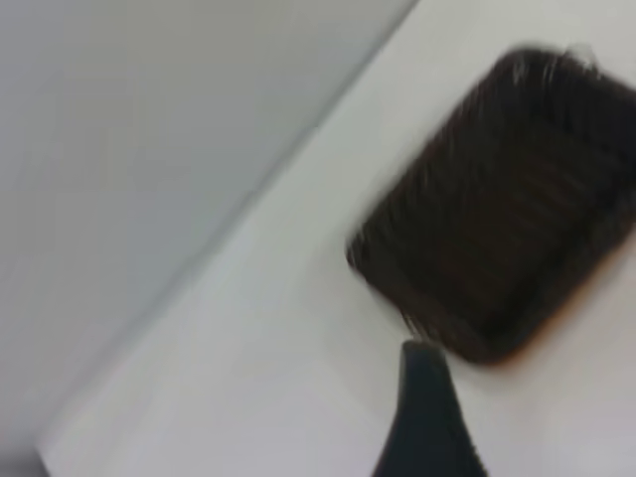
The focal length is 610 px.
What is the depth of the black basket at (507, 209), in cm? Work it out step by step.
Physical span ≈ 32.5 cm
Edges: (414, 325), (617, 80)
Span in pixels = √((617 − 414)² + (325 − 80)²) = 318 px
Distance = focal length × physical span ÷ span in pixels = 610 × 32.5 ÷ 318 = 62.3 cm
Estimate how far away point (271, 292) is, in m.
0.783
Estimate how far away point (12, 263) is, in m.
0.649
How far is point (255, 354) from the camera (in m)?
0.758
